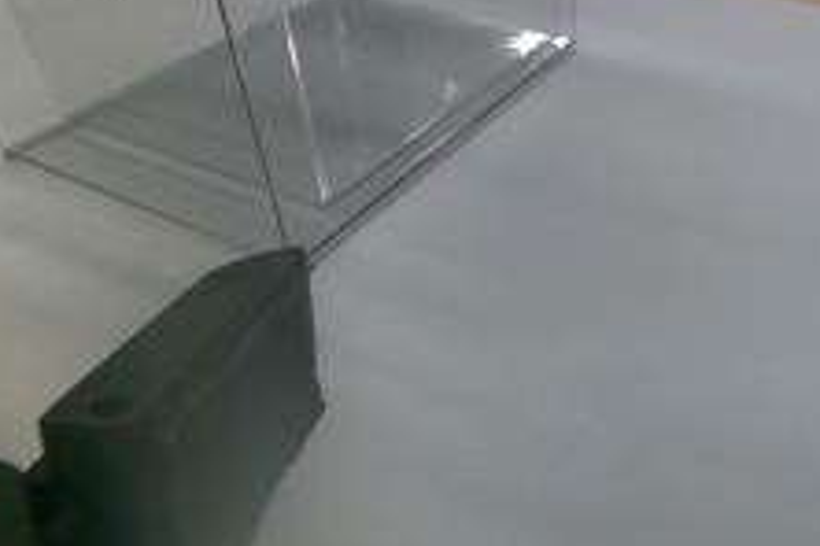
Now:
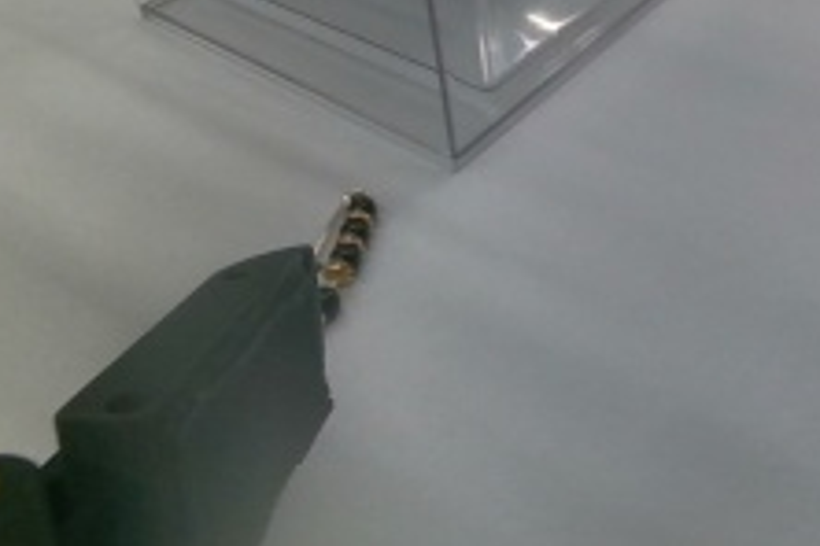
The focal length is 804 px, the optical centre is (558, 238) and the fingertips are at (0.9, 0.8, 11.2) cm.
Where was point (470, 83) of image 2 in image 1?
[307, 201]
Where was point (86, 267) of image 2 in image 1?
out of view
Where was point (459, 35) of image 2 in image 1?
[297, 161]
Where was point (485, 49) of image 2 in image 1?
[322, 173]
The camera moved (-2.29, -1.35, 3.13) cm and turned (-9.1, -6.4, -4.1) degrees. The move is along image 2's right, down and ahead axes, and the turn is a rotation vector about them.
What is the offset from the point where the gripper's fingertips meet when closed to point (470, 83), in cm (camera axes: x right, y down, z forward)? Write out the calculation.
Same point in image 1: (307, 201)
Lens distortion: small
Without the rotation = (307, 201) rotated by (9.1, 6.4, 4.1) degrees = (406, 59)
Shift in x = 406 − 470 = -64 px
Pixels from centre = 406 − 558 = -152 px
Depth = (focal length × move right − pixels from centre × move ahead) ÷ shift = (804 × (-2.29) − (-152) × 3.13) ÷ (-64) = (-1841.16 − (-475.76)) ÷ (-64) = -1365.4 ÷ (-64) = 21.3 cm
Right of the camera = (x − centre x) × depth ÷ focal length = (470 − 558) × 21.3 ÷ 804 = -2.3 cm
Down from the camera = (y − centre y) × depth ÷ focal length = (83 − 238) × 21.3 ÷ 804 = -4.1 cm
From the fingertips = (right, down, depth) − fingertips = (-2.3, -4.1, 21.3) − (0.9, 0.8, 11.2) = (-3.2, -4.9, 10.1) cm
Between the fingers? no
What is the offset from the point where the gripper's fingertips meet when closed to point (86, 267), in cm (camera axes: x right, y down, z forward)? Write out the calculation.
Same point in image 1: out of view, so can't triangulate
Depth ≈ 20.3 cm
Right of the camera = (x − centre x) × depth ÷ focal length = (86 − 558) × 20.3 ÷ 804 = -11.9 cm
Down from the camera = (y − centre y) × depth ÷ focal length = (267 − 238) × 20.3 ÷ 804 = 0.7 cm
From the fingertips = (right, down, depth) − fingertips = (-11.9, 0.7, 20.3) − (0.9, 0.8, 11.2) = (-12.8, -0.1, 9.1) cm
Between the fingers? no
